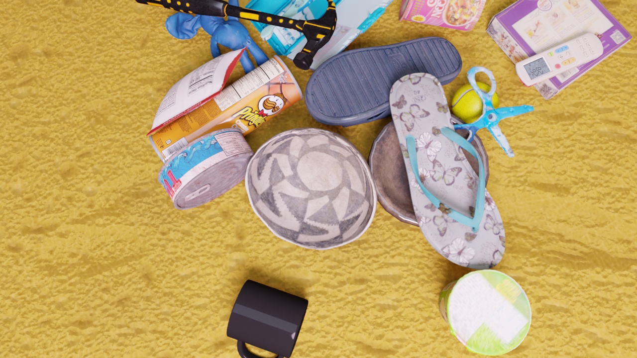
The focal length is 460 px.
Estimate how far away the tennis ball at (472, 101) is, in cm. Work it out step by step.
Edges: (455, 116), (496, 93)
True size across the view: about 6.7 cm
Size in pixels = sqrt((496 - 455)^2 + (116 - 93)^2) = 47 px
Distance from the camera = focal length * true size / size in pixels = 460 * 6.7 / 47 = 65.6 cm
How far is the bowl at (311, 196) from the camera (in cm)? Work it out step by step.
Edges: (245, 188), (375, 188)
True size across the view: about 17.8 cm
Size in pixels = 375 - 245 = 130 px
Distance from the camera = focal length * true size / size in pixels = 460 * 17.8 / 130 = 63.0 cm
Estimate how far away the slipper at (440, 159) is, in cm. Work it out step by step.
Edges: (415, 73), (473, 269)
True size across the view: about 25.7 cm
Size in pixels = sqrt((473 - 415)^2 + (269 - 73)^2) = 204 px
Distance from the camera = focal length * true size / size in pixels = 460 * 25.7 / 204 = 58.0 cm
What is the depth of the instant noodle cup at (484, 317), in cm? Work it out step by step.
Edges: (440, 311), (531, 311)
True size across the view: about 11.7 cm
Size in pixels = 531 - 440 = 91 px
Distance from the camera = focal length * true size / size in pixels = 460 * 11.7 / 91 = 59.1 cm
